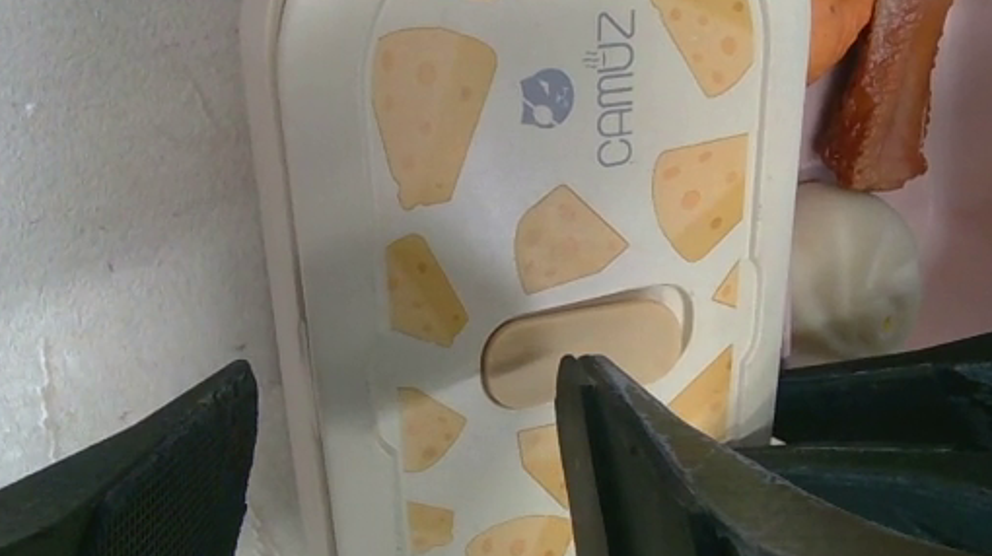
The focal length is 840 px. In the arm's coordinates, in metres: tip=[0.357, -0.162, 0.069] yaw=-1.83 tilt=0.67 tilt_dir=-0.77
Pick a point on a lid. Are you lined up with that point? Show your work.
Lid: pixel (547, 4)
Where the gripper would land if it went straight down: (419, 364)
Error right in the image ≈ 0.023 m
Error up in the image ≈ 0.062 m
Image right, in the arm's axes = (cos(yaw), sin(yaw)) = (cos(-1.83), sin(-1.83)) = (-0.256, -0.967)
Image up, in the arm's axes = (-sin(yaw), cos(yaw)) = (0.967, -0.256)
Move = error right * image right + error up * image up = 0.023 * (-0.256, -0.967) + 0.062 * (0.967, -0.256) = (0.054, -0.038) m
New position = tip + move = (0.357, -0.162) + (0.054, -0.038) = (0.411, -0.200) m
Length of the move = sqrt(0.054^2 + (-0.038)^2) = 0.066 m
Lined up (within 0.02 m)? 0.066 >= 0.02, so no
